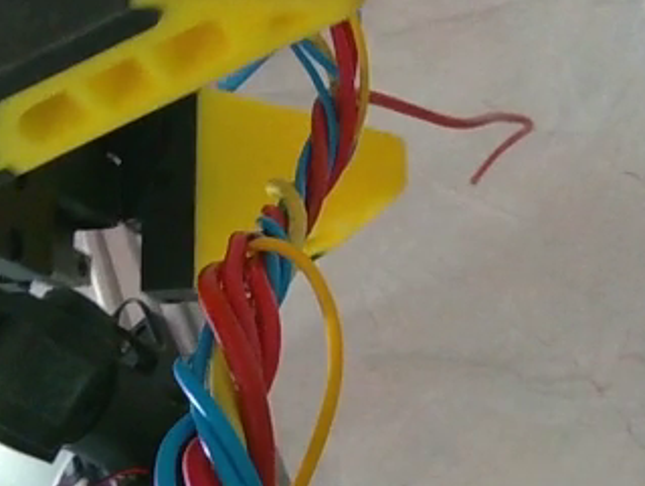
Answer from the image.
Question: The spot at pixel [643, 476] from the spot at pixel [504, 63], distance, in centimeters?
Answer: 27.0

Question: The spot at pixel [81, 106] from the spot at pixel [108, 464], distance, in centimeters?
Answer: 38.2

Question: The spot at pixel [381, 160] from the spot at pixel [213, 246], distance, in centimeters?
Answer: 4.9

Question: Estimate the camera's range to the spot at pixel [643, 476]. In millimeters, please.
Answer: 319

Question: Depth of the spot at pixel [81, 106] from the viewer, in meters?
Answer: 0.115

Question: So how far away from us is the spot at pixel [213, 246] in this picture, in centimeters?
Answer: 21.3

